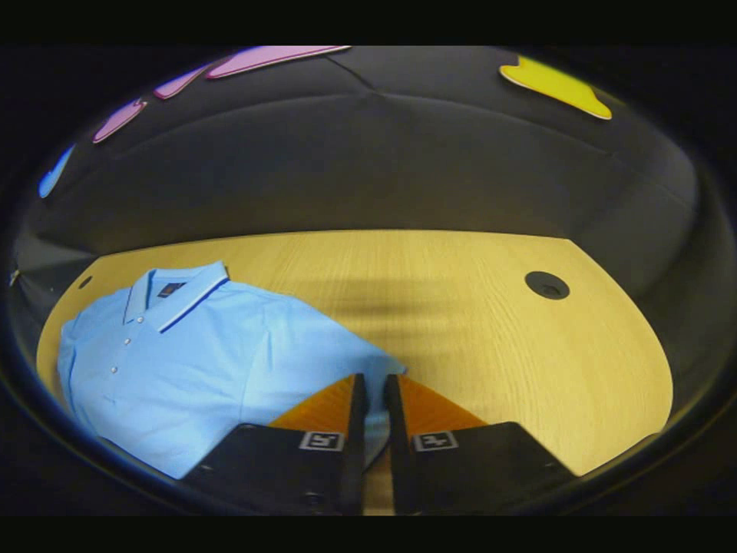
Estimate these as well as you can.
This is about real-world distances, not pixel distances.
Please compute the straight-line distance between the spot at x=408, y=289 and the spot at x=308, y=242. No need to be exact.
about 17 cm

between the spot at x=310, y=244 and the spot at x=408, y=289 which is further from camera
the spot at x=310, y=244

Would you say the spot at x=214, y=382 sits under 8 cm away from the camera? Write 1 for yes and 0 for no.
0

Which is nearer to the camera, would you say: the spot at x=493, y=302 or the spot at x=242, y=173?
the spot at x=493, y=302

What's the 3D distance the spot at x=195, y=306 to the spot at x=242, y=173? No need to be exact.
about 20 cm

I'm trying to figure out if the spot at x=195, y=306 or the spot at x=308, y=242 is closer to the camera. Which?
the spot at x=195, y=306

